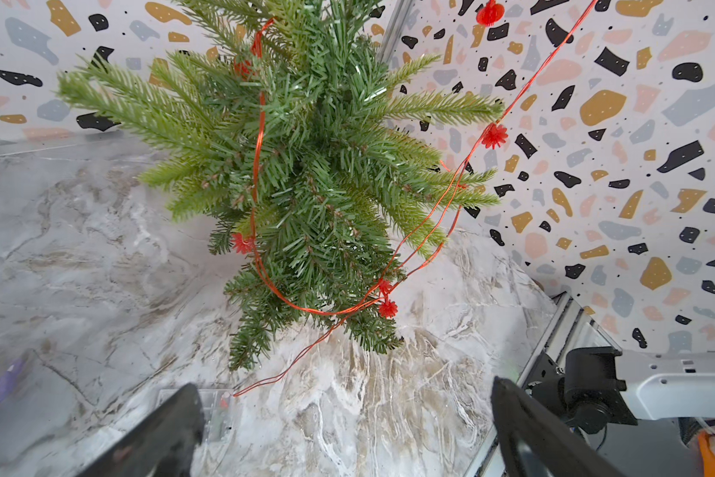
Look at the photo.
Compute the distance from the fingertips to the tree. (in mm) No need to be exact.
~157 millimeters
